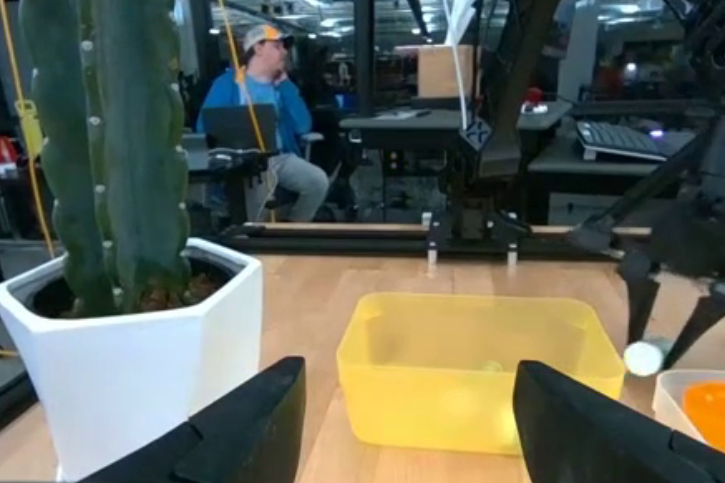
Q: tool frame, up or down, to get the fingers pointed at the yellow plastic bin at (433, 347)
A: down
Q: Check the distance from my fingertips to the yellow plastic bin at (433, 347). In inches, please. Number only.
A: 14.6
